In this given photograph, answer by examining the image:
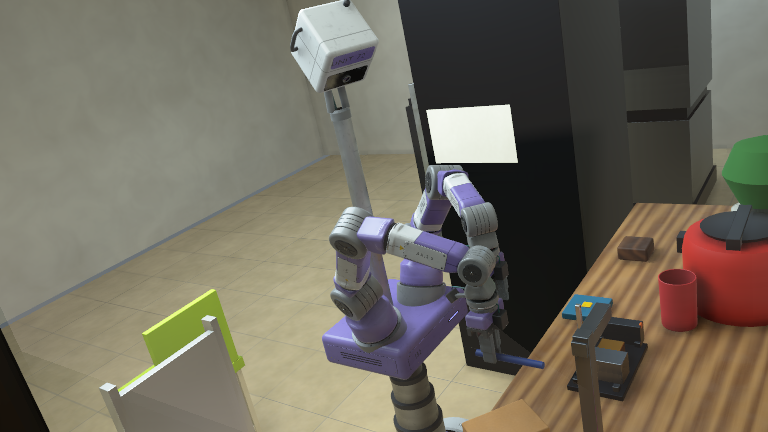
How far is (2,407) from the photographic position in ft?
2.60

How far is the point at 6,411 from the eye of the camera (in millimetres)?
795

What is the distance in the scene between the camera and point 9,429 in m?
0.80
